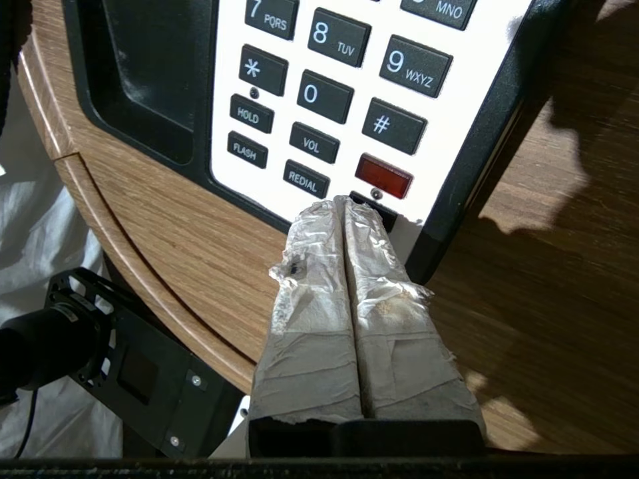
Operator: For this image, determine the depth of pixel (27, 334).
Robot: 435 millimetres
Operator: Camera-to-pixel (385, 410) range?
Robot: 71 millimetres
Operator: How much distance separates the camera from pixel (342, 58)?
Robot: 101 millimetres
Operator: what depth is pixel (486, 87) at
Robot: 92 millimetres
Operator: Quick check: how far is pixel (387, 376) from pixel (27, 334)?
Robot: 488 millimetres
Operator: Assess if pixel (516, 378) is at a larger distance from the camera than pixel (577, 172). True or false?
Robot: true
